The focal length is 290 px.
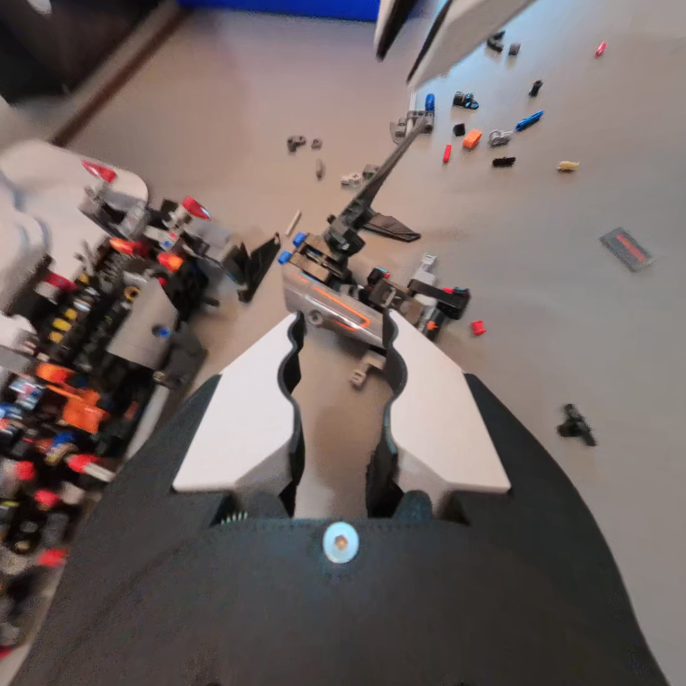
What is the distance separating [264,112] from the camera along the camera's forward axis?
268mm

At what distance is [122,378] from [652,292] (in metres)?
0.334

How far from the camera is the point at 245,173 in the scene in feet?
0.808

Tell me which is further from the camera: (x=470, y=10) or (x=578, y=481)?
(x=578, y=481)

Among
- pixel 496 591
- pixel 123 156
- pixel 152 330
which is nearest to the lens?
pixel 496 591

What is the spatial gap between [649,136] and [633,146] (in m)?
0.017

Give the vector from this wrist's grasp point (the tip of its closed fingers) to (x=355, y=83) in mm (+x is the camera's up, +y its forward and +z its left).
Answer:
(228, 119, -12)

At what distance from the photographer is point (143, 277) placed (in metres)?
0.189

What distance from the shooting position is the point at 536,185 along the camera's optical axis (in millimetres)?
220

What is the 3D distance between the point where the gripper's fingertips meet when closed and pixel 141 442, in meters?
0.140

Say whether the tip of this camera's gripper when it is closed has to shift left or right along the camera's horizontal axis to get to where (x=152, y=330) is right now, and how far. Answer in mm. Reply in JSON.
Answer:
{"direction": "left", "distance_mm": 105}

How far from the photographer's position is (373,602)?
43 mm

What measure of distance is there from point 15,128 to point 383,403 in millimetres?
446

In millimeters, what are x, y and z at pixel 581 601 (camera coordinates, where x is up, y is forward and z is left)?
(-41, 46, -38)

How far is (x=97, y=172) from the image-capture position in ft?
0.595

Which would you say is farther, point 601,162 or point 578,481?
point 601,162

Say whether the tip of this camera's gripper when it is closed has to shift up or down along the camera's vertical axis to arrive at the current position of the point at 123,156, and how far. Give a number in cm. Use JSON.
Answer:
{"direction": "up", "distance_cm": 15.5}

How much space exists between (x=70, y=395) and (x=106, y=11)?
1.350ft

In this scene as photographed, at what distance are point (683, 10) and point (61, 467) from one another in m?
0.609

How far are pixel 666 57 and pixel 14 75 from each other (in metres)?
0.597

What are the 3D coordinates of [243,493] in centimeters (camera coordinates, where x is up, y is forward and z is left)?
(-3.3, 6.3, 2.2)

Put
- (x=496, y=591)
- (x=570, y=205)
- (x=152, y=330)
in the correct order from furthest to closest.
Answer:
1. (x=570, y=205)
2. (x=152, y=330)
3. (x=496, y=591)

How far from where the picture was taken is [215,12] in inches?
12.76

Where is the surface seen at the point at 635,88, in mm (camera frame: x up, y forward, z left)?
(214, 242, -245)

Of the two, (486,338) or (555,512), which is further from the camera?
(486,338)

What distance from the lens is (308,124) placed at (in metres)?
0.259

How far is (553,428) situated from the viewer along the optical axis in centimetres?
16.7
